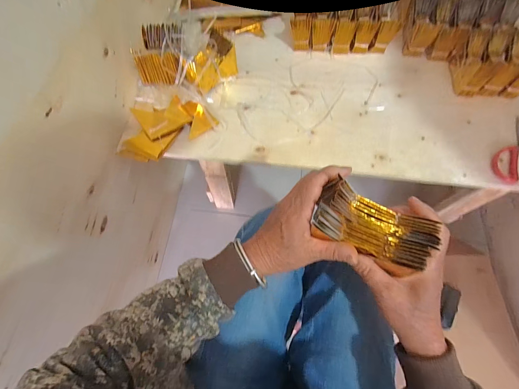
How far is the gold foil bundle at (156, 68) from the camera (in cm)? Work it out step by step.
Edge pixels: (136, 67), (178, 67)
Real span ≈ 8.7 cm
Apparent span = 178 - 136 = 42 px
Focal length ≈ 260 px
Distance from the camera = focal length * real span / apparent span = 260 * 8.7 / 42 = 53.9 cm
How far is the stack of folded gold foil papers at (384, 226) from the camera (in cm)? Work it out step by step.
Edge pixels: (316, 202), (431, 256)
Real span ≈ 12.7 cm
Apparent span = sqrt((431 - 316)^2 + (256 - 202)^2) = 127 px
Distance from the camera = focal length * real span / apparent span = 260 * 12.7 / 127 = 26.0 cm
